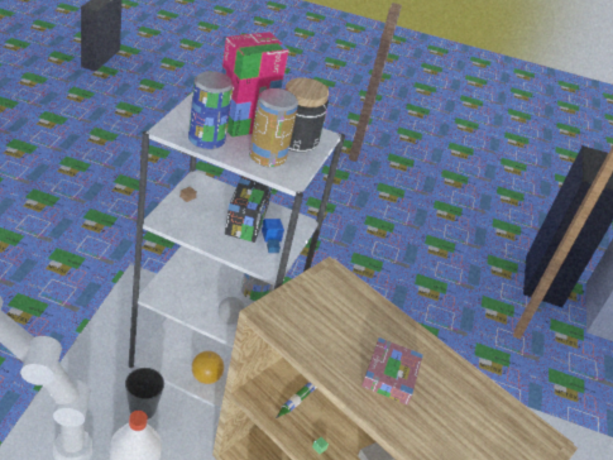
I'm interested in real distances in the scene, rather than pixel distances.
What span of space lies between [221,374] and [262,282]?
0.253 m

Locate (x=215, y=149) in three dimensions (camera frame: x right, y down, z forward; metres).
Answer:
(-0.158, -0.139, 1.291)

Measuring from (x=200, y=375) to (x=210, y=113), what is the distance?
2.209 feet

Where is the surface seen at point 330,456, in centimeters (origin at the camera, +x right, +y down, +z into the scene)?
(4.0, 40.2, 136.7)

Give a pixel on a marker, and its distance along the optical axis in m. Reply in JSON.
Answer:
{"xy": [296, 398], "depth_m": 1.424}

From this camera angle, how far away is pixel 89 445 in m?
1.497

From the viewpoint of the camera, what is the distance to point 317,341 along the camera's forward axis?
1278mm

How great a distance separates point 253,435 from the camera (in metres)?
1.616

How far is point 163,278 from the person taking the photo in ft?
5.324

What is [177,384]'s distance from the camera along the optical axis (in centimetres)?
168.1

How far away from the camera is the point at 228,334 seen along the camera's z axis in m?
1.542

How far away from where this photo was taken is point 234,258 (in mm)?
1405

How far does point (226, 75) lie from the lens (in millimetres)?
1290

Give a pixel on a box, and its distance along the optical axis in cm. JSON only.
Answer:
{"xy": [247, 209], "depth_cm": 139.9}
